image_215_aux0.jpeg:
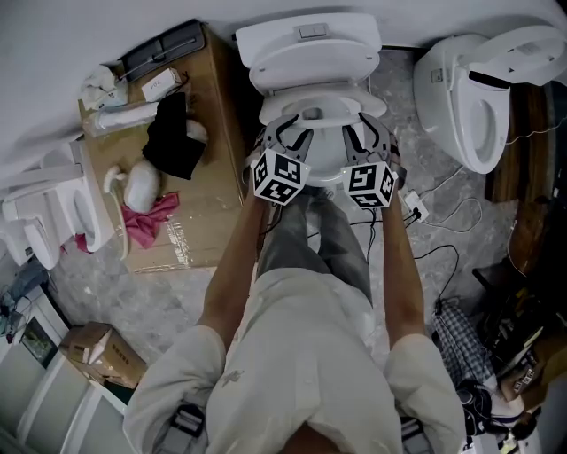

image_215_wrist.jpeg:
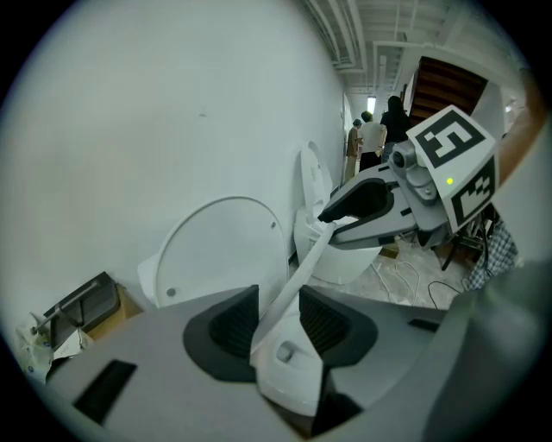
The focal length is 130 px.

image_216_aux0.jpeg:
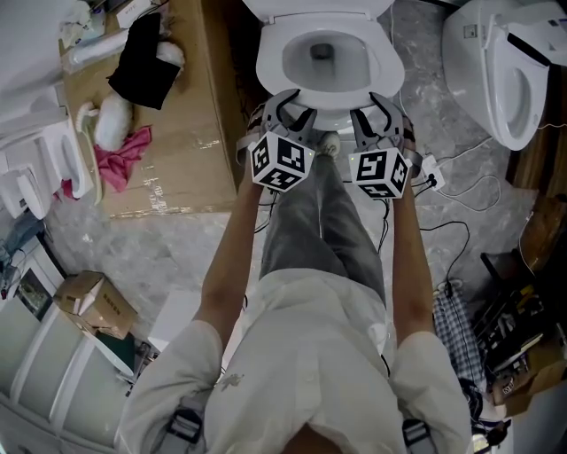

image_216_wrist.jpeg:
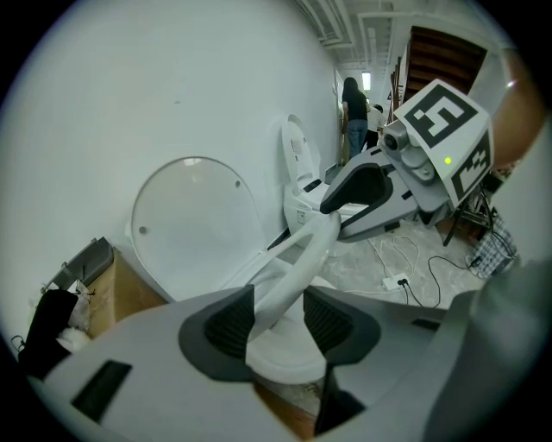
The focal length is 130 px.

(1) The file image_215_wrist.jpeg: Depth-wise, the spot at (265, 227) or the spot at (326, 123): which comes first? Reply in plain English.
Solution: Looks like the spot at (265, 227).
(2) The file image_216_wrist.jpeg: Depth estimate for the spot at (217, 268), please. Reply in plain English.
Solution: I'd estimate 36.9 cm.
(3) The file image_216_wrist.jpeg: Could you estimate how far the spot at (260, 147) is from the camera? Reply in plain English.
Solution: The depth is 72.1 cm.
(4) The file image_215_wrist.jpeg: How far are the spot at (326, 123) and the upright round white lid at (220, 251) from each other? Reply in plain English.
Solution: About 175.7 cm apart.
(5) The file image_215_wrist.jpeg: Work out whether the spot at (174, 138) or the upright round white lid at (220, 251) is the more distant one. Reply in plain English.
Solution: The spot at (174, 138) is further away.
